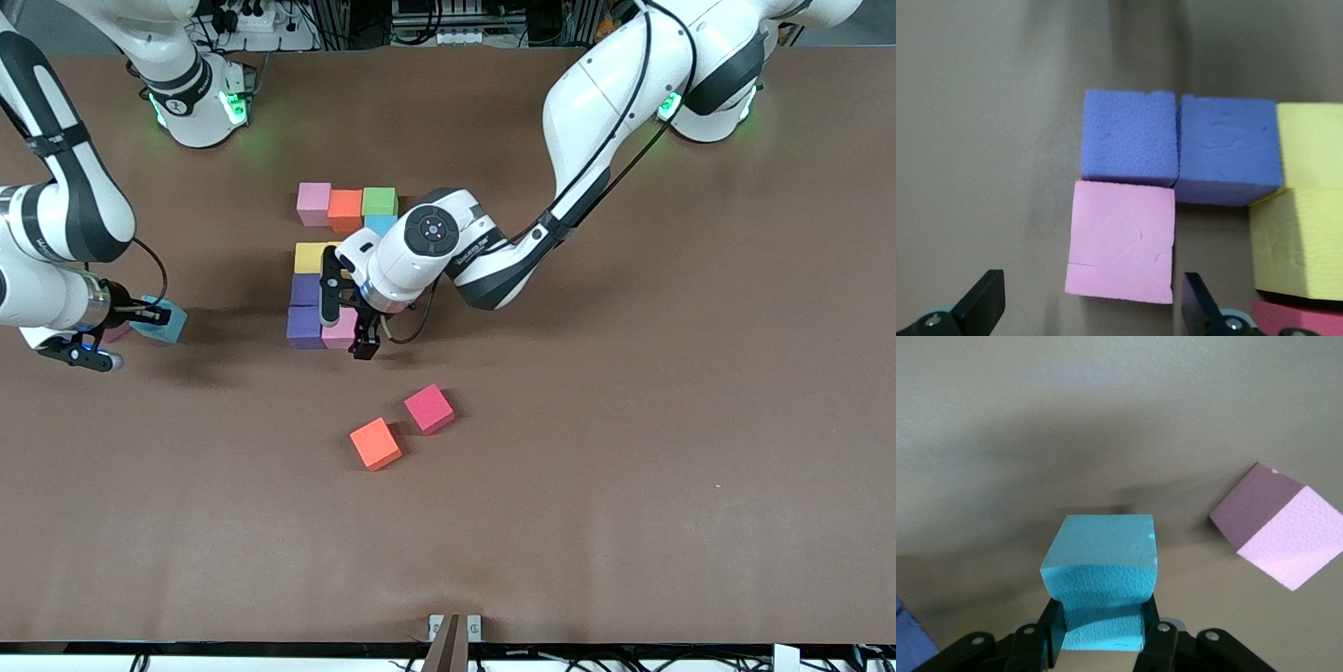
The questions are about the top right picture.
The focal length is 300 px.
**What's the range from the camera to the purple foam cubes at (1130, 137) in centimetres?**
18.9 centimeters

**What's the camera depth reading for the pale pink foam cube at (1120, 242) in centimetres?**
16.9 centimeters

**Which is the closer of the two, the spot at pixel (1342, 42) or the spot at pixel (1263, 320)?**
The spot at pixel (1263, 320)

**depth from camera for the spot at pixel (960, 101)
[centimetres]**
26.4 centimeters

